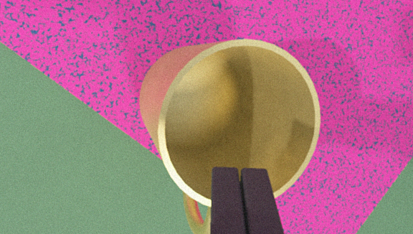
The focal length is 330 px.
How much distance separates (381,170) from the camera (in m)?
0.329

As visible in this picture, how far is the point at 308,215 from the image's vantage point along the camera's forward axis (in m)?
0.314

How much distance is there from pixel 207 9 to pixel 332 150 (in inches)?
6.85

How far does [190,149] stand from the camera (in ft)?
0.869

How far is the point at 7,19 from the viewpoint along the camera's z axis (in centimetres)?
21.6

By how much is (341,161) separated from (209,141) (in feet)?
0.446

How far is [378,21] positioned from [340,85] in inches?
2.69

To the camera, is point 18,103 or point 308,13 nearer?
point 18,103

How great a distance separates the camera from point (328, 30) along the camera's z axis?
286 mm

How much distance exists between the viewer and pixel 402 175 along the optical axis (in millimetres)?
341

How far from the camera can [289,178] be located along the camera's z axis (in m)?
0.179

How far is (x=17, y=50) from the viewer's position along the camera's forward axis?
0.724ft

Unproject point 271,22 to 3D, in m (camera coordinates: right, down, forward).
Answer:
(0.054, -0.078, 0.269)

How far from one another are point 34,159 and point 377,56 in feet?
1.001

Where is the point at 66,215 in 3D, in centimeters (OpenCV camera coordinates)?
(-10.8, 7.5, 25.2)
